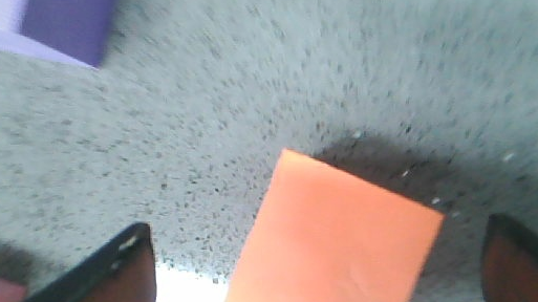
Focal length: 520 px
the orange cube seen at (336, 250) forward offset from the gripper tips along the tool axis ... 4.8 centimeters.
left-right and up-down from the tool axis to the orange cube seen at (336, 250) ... Right 0.3 centimeters; down 3.2 centimeters.
